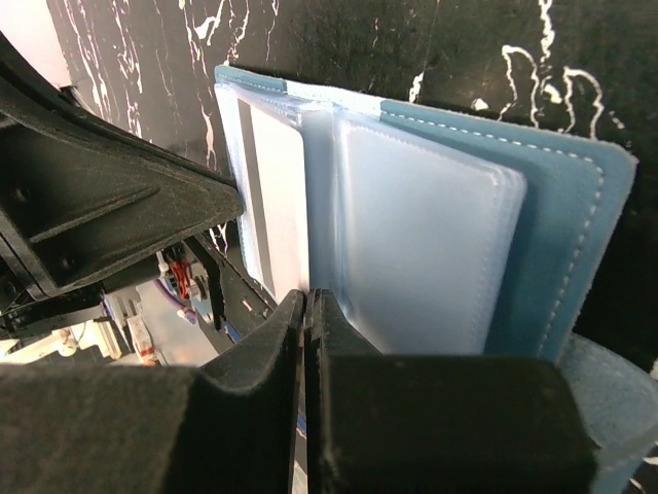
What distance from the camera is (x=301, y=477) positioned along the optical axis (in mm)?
287

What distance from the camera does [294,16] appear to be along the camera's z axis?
12.4cm

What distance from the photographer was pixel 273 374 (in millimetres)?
71

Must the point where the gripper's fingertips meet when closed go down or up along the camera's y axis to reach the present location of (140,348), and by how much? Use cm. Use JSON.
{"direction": "down", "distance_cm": 16.2}

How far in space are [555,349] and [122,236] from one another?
0.520 ft

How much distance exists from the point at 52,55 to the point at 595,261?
599mm

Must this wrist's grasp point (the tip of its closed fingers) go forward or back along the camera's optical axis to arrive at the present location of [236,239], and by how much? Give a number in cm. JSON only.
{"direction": "forward", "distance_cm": 7.7}

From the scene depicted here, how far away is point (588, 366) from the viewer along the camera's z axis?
81mm

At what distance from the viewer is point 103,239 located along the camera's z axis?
164 mm

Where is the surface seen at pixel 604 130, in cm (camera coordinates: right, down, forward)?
(4.8, -2.1, 7.1)

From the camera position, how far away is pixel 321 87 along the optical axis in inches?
4.82

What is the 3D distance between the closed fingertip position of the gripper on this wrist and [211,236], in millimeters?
134

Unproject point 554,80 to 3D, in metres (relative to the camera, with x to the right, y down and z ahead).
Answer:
(0.042, -0.031, 0.074)

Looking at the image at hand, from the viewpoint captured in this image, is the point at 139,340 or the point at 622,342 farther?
the point at 139,340

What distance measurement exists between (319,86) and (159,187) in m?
0.08

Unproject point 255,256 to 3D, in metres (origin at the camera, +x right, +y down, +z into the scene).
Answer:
(-0.033, 0.003, 0.180)

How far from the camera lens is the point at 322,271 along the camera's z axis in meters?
0.14

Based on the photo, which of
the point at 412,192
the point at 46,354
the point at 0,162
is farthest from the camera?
the point at 46,354

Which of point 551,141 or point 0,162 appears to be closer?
point 551,141

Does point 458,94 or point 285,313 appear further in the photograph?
point 285,313

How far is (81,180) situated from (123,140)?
23 millimetres

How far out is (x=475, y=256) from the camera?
0.09 meters

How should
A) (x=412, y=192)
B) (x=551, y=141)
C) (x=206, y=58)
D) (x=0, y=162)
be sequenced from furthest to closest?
1. (x=206, y=58)
2. (x=0, y=162)
3. (x=412, y=192)
4. (x=551, y=141)

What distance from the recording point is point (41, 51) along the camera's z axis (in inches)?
18.50

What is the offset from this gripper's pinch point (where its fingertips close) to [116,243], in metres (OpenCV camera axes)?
(-0.080, -0.020, 0.017)

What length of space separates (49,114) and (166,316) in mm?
426

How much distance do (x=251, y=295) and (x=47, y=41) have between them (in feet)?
1.46
